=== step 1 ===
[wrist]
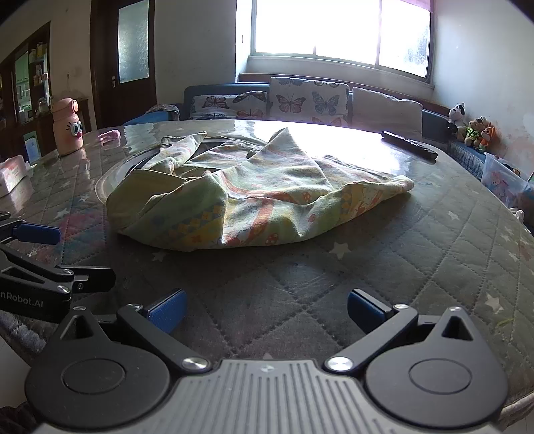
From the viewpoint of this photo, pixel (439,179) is 1.3 feet away.
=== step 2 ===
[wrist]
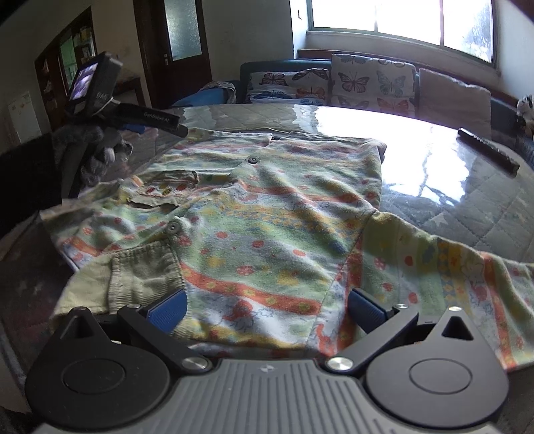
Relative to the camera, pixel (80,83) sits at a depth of 0.7 feet.
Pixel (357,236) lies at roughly 0.6 feet from the camera.
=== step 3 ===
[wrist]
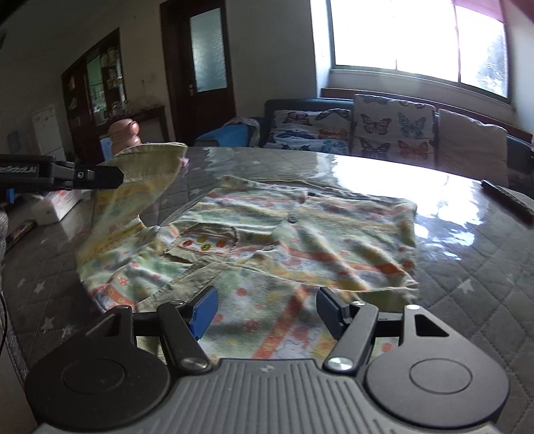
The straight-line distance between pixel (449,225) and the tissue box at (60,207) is 2.4 feet.
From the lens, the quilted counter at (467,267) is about 0.7 feet away.
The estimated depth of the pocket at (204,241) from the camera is 1.0 feet.
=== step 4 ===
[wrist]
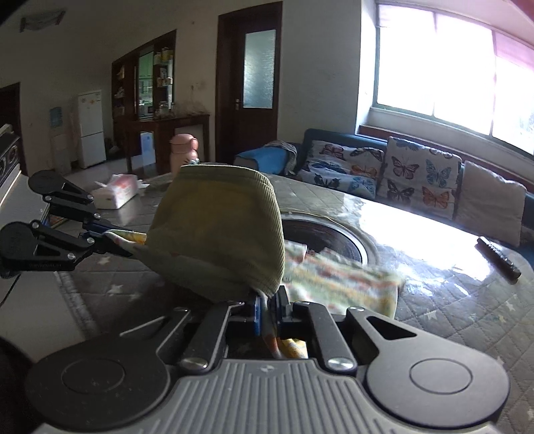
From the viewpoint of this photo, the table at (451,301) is 1.0 feet away.
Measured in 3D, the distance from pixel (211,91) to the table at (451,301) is 9.9 feet.
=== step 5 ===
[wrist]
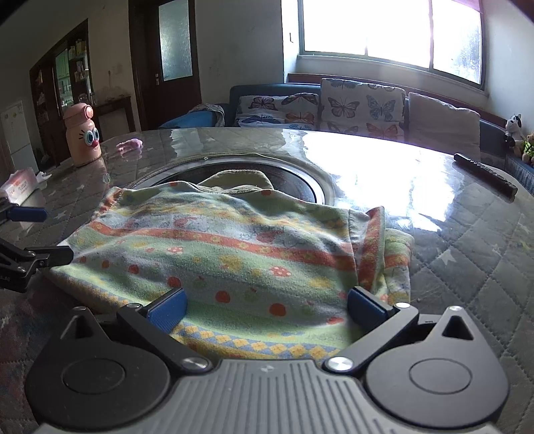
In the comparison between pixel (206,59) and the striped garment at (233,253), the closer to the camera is the striped garment at (233,253).
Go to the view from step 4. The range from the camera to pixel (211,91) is 8.4 feet.
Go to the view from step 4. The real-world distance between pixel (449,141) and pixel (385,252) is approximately 7.7 feet.
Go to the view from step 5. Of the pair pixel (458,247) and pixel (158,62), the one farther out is pixel (158,62).
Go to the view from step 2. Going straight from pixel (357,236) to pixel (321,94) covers 5.5 feet.
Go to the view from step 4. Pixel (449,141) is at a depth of 6.2 feet.
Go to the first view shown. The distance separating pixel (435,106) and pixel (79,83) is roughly 12.4 feet.
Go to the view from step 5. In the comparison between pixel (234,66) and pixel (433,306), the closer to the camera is pixel (433,306).
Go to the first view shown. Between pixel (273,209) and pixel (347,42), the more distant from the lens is pixel (347,42).
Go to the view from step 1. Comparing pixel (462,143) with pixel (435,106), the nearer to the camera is pixel (462,143).
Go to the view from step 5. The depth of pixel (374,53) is 6.1 feet.
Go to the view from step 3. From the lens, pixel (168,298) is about 0.7 feet away.
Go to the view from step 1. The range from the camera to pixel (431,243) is 0.7 feet.
